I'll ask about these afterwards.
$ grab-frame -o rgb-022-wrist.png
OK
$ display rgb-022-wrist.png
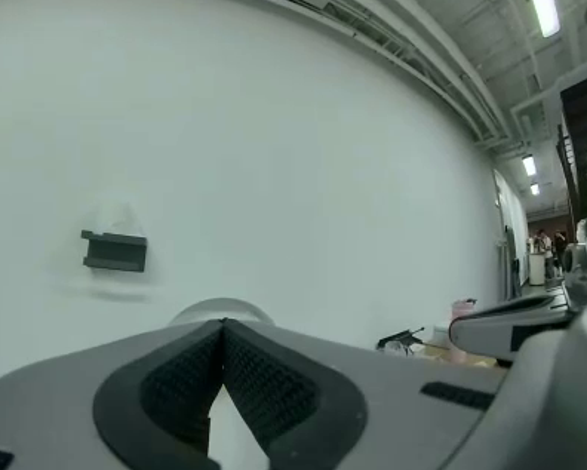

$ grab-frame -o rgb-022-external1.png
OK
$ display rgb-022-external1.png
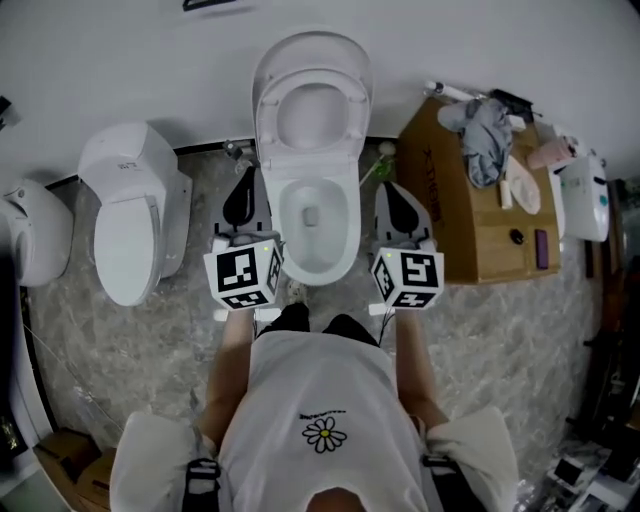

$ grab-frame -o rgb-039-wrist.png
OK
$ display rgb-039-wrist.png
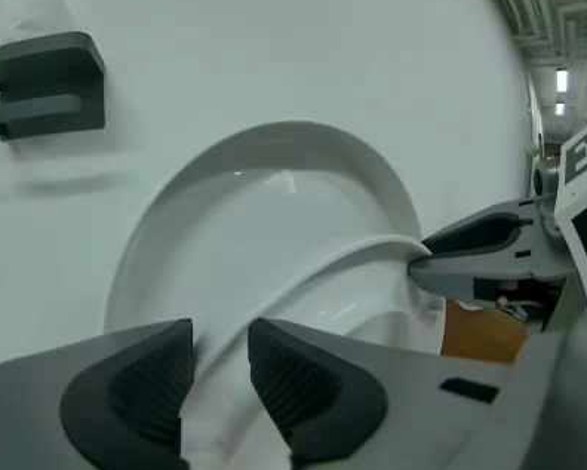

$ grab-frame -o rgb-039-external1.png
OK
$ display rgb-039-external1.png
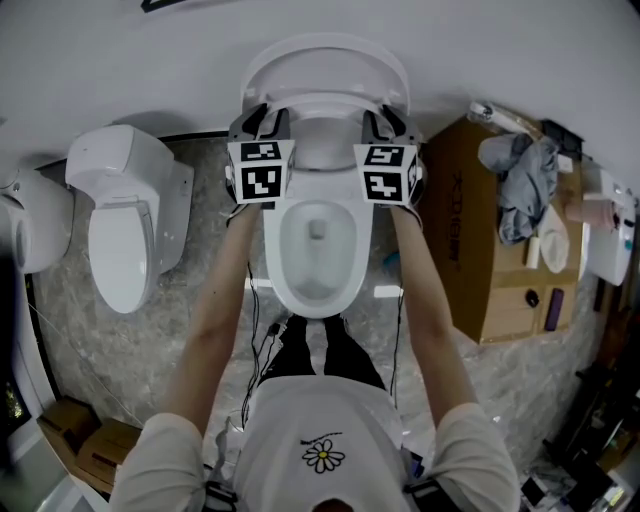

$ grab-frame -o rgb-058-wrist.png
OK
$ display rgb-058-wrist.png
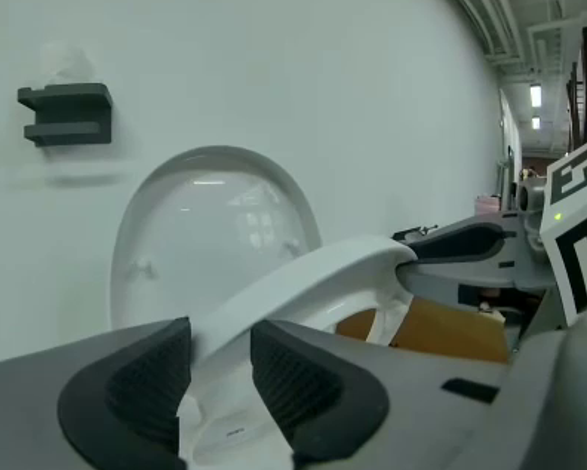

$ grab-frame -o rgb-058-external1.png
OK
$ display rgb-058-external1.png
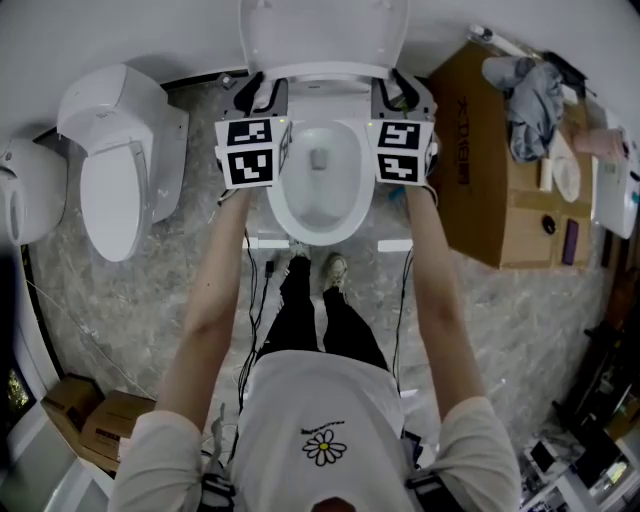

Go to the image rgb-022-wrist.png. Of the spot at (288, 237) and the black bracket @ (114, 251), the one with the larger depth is the spot at (288, 237).
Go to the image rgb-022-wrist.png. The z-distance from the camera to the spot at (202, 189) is 65.2 cm.
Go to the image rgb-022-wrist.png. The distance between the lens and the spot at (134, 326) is 50.3 cm.
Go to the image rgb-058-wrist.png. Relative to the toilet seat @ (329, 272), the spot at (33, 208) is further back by 13.4 cm.
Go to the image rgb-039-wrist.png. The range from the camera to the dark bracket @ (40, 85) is 12.8 cm.
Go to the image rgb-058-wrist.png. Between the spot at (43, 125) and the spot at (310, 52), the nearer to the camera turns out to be the spot at (43, 125).
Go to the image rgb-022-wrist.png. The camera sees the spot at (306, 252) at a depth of 84.7 cm.
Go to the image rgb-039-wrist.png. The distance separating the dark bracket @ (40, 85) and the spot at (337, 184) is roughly 40.0 cm.
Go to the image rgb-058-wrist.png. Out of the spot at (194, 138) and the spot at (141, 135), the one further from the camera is the spot at (194, 138).
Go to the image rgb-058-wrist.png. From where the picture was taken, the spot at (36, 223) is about 26.2 cm away.
